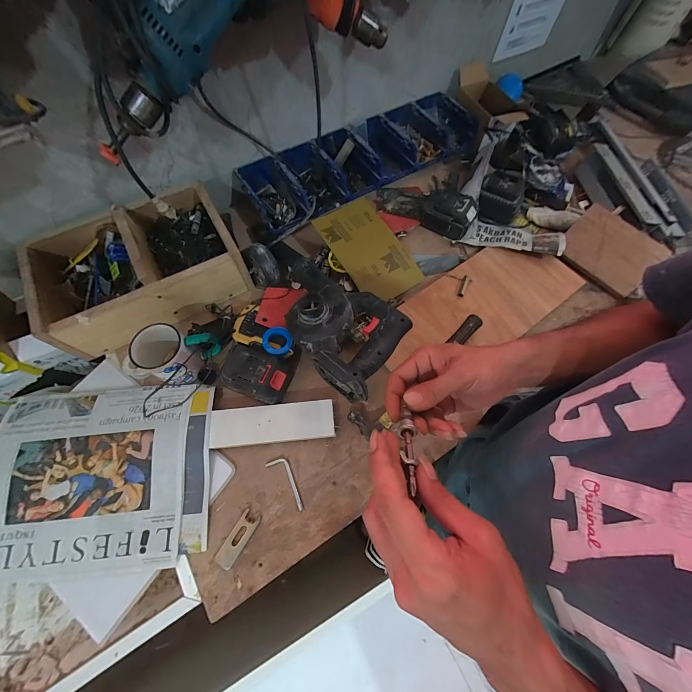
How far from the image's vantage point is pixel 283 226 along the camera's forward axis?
0.653m

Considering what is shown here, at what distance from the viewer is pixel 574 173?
0.752m

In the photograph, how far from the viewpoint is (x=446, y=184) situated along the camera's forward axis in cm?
75.5

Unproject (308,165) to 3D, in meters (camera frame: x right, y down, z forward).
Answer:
(-0.093, -0.444, 0.735)

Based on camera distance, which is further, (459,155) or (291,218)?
(459,155)

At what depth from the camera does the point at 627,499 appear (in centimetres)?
20.5

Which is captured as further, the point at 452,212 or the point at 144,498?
the point at 452,212

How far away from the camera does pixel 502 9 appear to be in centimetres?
71.1

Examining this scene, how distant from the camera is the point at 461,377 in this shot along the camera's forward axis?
29.3cm

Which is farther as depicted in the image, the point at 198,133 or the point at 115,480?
the point at 198,133

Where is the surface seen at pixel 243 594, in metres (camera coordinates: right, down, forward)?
(-0.147, 0.355, 0.427)

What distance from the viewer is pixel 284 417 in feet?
1.646

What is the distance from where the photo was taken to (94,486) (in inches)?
18.17

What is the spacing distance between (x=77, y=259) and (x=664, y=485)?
0.829m

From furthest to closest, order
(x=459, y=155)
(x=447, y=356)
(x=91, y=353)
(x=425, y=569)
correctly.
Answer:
(x=459, y=155) > (x=91, y=353) > (x=447, y=356) > (x=425, y=569)

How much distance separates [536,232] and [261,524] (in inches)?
32.07

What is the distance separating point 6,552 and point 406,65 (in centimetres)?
117.4

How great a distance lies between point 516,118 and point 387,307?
0.640 meters

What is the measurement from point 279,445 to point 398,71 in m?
0.872

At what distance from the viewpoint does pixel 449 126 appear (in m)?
0.786

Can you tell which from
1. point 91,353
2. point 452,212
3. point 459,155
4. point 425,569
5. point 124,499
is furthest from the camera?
point 459,155

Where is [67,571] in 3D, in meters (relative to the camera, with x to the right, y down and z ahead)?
(-0.400, 0.324, 0.430)

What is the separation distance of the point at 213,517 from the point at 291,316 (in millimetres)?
336
